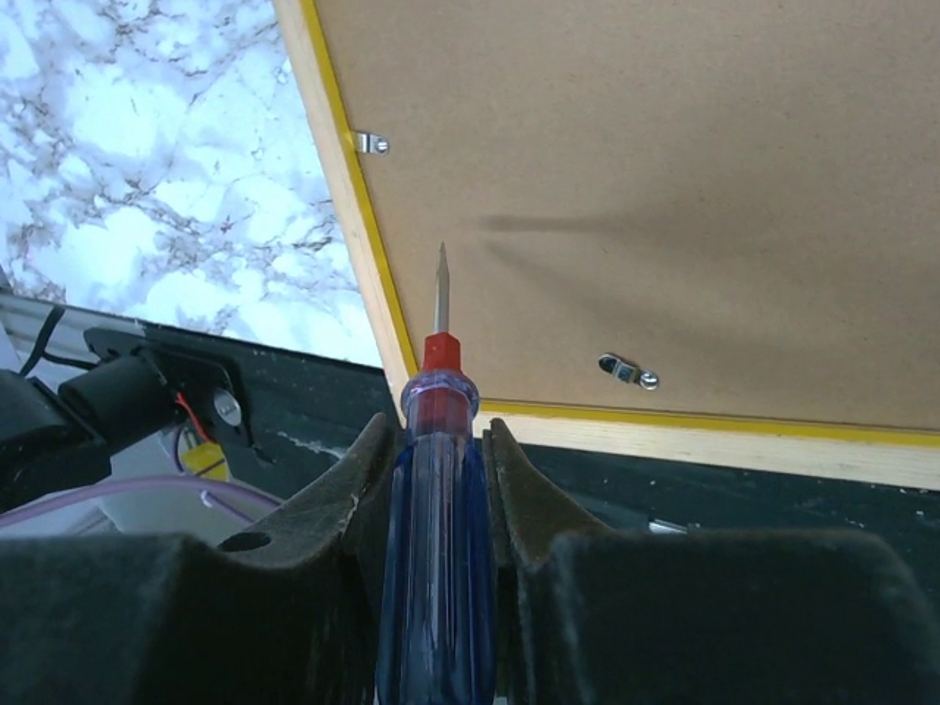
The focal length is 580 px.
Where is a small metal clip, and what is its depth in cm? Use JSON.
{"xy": [611, 363], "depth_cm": 22.3}
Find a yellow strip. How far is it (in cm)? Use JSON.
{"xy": [886, 436], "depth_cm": 17.9}
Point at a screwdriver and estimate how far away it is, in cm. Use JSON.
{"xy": [438, 594], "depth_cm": 9.4}
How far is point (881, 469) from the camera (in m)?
0.178
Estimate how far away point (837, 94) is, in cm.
15.3
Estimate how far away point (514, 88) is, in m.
0.199
